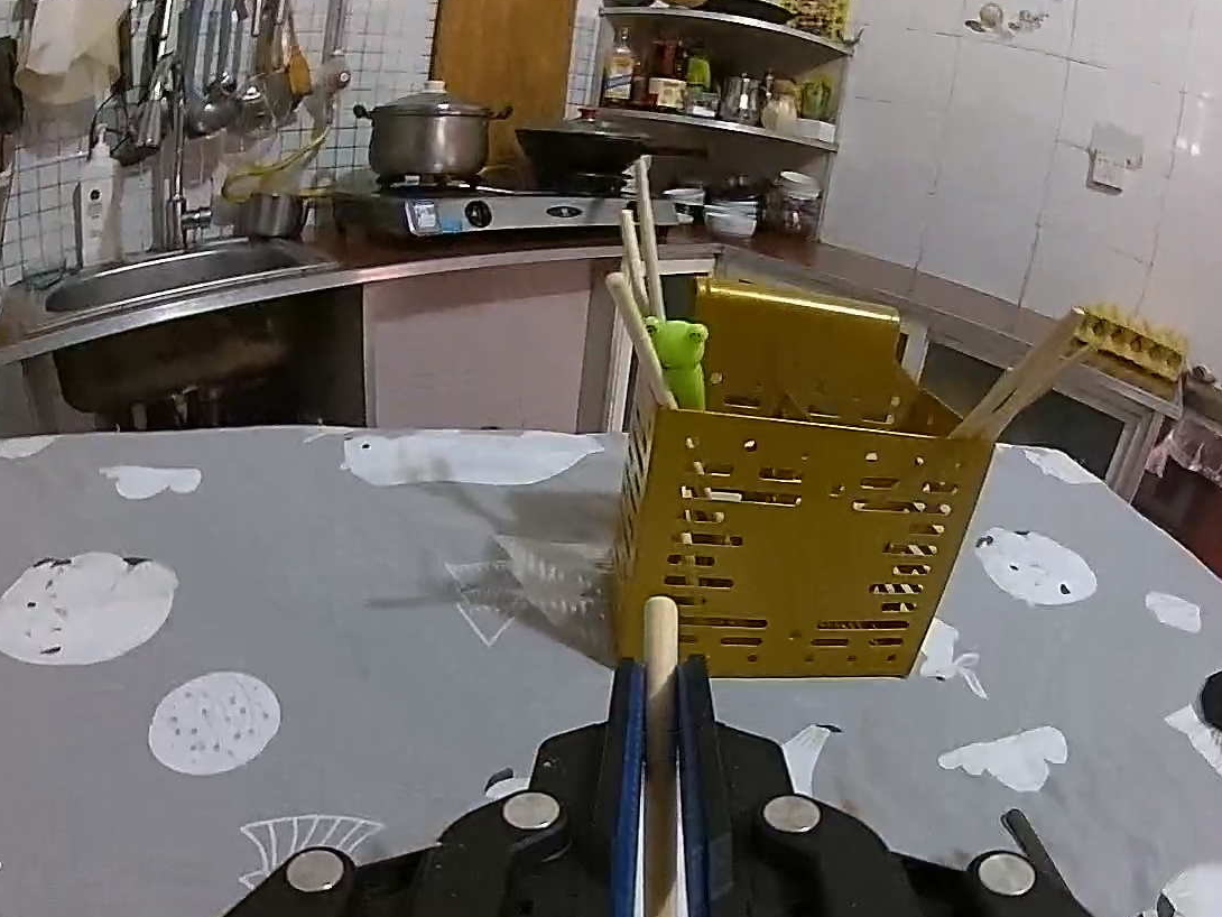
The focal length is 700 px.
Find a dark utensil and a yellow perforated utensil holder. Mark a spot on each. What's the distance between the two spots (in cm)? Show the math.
Dark utensil: at (729, 5), depth: about 155.2 cm
Yellow perforated utensil holder: at (798, 516), depth: about 27.9 cm
Difference across the image: about 141.5 cm
Depth difference = 155.2 - 27.9 = 127.3 cm
Distance = sqrt(difference across the image^2 + depth difference^2) = sqrt(141.5^2 + 127.3^2) = 190.3 cm
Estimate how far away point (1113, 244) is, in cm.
141.9
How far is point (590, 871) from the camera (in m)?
0.073
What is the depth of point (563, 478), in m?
0.447
